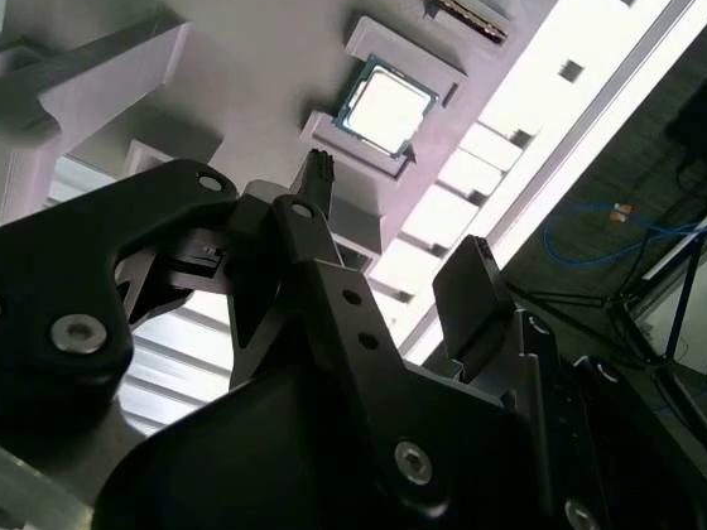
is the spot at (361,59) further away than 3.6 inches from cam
Yes

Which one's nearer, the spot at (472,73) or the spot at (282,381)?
The spot at (282,381)

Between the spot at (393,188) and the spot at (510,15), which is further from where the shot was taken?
The spot at (393,188)

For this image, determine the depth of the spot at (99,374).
2.4 inches

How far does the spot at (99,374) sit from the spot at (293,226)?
2.1 inches

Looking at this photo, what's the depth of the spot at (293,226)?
4.2 inches

